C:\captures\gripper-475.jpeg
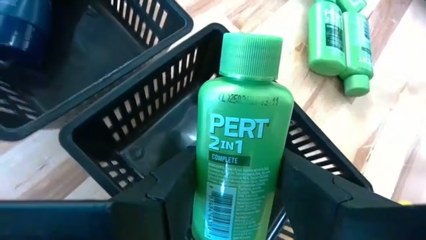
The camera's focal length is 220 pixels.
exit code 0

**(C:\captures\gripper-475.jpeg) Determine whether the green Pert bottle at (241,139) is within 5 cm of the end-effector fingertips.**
yes

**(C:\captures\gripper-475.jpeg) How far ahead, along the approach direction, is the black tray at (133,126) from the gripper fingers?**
4.0 cm

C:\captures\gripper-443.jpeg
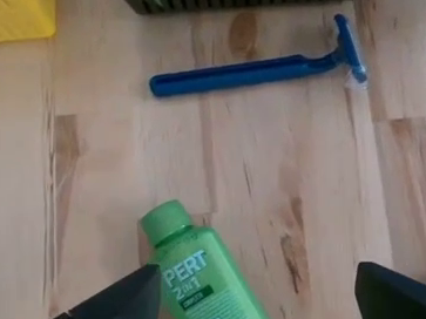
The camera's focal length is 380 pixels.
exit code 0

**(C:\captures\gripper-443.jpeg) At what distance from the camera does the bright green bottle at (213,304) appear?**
17.0 cm

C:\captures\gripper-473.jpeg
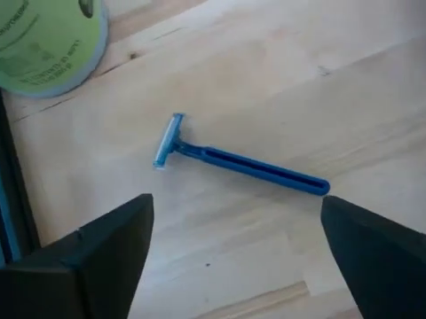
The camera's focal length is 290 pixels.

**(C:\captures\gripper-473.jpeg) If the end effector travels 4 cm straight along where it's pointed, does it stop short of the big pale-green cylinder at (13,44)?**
yes

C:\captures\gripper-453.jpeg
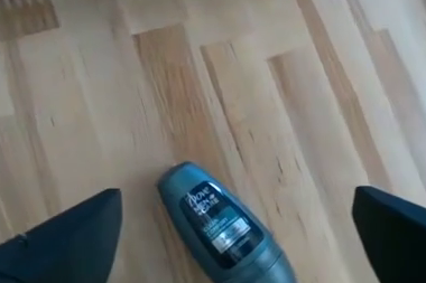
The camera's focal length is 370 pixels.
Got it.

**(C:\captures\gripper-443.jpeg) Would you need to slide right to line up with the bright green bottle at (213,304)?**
no

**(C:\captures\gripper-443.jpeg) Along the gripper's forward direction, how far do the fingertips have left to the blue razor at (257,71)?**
12.2 cm

